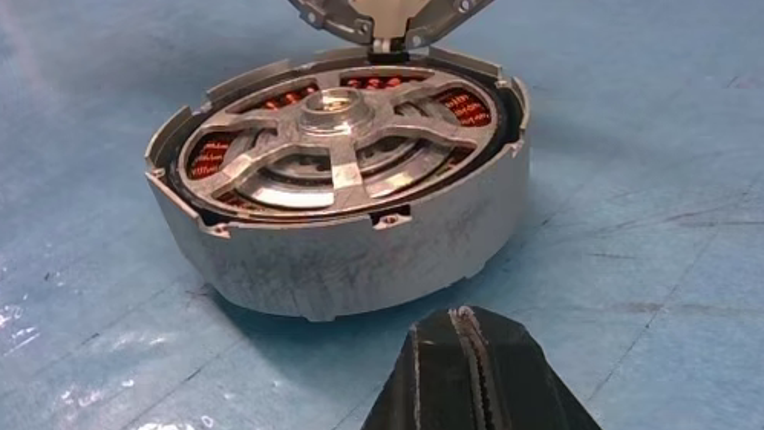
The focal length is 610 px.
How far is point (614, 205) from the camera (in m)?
0.169
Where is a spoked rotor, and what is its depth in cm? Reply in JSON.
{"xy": [337, 143], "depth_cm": 15.3}
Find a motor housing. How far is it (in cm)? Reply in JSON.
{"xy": [349, 222], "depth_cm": 12.3}
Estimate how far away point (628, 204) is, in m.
0.169
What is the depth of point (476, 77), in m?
0.173
